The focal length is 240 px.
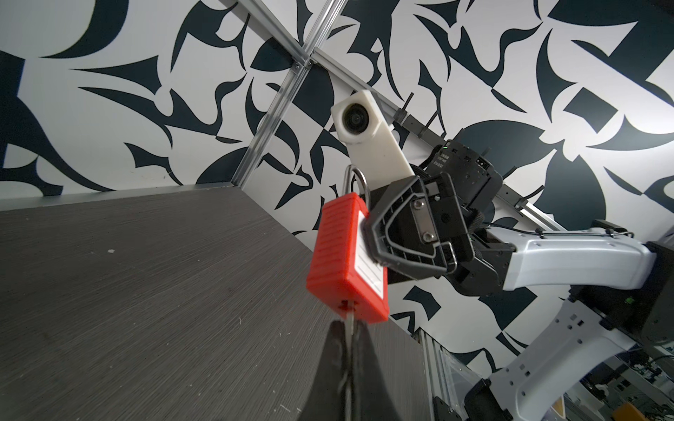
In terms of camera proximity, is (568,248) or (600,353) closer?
(568,248)

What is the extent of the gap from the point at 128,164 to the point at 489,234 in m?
0.634

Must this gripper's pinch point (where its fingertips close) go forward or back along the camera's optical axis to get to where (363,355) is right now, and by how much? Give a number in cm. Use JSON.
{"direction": "back", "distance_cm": 2.1}

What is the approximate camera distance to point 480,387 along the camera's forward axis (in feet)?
1.312

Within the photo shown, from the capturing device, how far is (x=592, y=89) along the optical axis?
21.91 inches

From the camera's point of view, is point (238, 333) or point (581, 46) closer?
point (238, 333)

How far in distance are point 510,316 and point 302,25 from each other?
3.103 ft

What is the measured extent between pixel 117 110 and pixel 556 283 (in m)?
0.684

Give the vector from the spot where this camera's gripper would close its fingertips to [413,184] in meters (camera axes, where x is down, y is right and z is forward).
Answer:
(-0.062, 0.048, 0.071)

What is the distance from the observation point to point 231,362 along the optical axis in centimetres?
32.7

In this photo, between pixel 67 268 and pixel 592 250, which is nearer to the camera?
pixel 592 250

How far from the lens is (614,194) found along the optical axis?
1.860 ft

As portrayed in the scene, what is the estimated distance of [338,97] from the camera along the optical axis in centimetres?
70.2

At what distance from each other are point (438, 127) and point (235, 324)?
629 millimetres

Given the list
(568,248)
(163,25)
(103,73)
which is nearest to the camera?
(568,248)

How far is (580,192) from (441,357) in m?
0.542

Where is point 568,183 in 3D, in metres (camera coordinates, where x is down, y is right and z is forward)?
(-0.040, 0.554, 0.586)

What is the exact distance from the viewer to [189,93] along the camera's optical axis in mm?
486

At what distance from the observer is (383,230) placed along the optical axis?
0.118m

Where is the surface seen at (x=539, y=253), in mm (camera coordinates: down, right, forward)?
(56, 218, 265)

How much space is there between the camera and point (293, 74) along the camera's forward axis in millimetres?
706

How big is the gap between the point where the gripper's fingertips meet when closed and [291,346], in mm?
377

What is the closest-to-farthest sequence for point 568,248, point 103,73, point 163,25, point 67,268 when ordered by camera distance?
point 568,248, point 67,268, point 103,73, point 163,25

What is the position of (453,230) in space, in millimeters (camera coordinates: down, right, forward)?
(20, 75, 166)

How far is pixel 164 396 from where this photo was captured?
259mm

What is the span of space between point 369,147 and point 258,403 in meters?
0.341

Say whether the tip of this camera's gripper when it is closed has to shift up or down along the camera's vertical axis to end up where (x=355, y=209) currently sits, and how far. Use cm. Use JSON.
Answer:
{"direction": "up", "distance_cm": 4.7}
